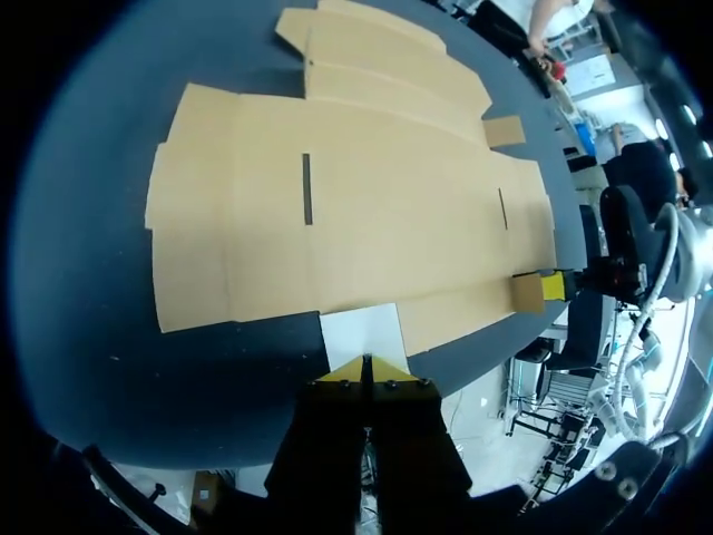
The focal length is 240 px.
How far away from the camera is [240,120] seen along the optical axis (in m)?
0.103

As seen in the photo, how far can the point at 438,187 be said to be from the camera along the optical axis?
166mm

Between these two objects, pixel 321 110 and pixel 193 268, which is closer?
pixel 193 268

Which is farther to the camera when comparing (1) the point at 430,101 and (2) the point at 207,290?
(1) the point at 430,101

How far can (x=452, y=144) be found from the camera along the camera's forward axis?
17.9 cm

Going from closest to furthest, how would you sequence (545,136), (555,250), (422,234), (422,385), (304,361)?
(422,385) → (304,361) → (422,234) → (555,250) → (545,136)

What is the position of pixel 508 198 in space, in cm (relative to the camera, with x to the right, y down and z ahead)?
(15.5, -8.3, 21.3)

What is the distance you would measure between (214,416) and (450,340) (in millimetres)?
166

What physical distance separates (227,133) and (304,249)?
0.283 feet

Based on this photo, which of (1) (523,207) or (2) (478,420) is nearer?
(1) (523,207)

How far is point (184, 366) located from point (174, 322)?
2.4 cm

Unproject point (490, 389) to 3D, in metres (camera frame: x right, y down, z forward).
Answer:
(0.866, 0.797, 1.330)

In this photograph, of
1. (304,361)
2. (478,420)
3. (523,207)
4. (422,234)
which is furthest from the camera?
(478,420)

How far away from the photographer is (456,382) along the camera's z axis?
16.7cm

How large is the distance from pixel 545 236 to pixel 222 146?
1.206 feet

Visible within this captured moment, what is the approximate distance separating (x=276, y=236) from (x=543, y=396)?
1867 millimetres

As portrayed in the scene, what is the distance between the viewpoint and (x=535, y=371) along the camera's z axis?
113.3cm

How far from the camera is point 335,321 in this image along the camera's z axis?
0.124 metres

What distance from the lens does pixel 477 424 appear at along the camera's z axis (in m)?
1.286

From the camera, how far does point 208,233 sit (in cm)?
9.8

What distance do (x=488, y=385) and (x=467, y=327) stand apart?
1.543 metres

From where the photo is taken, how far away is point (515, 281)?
0.201 metres

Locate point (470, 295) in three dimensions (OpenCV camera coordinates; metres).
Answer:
(0.083, 0.017, 0.175)
